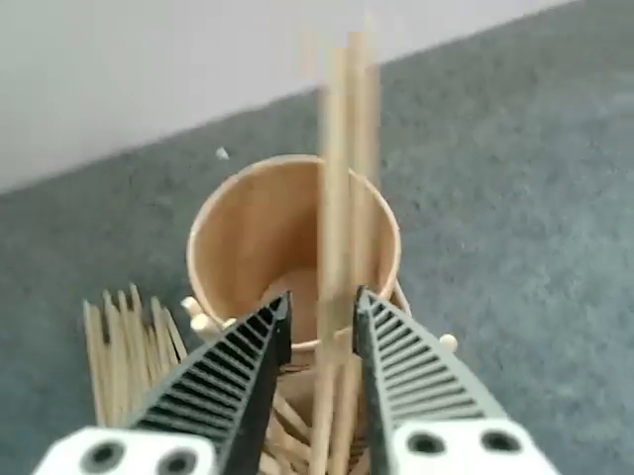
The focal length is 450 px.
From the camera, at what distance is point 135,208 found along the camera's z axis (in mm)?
420

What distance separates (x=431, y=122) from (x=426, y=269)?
166 mm

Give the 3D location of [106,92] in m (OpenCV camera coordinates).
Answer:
(-0.193, -0.134, 0.434)

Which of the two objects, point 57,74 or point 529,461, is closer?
point 529,461

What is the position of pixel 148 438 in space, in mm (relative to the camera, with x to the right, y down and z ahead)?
(-26, 34, 74)

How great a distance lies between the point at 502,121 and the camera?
0.45m

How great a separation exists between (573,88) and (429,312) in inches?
12.38

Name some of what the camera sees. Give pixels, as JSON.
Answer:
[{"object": "paper cup", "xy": [263, 233]}]

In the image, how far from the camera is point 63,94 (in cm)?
41.9

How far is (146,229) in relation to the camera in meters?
0.41

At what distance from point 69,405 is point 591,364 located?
37.8 cm

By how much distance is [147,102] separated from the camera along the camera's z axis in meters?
0.46

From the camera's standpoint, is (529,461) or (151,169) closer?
(529,461)

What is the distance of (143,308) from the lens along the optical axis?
14.34 inches

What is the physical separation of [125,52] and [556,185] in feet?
1.34

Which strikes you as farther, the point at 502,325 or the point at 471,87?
the point at 471,87

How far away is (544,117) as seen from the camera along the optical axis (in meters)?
0.45

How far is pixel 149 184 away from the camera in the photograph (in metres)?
0.43
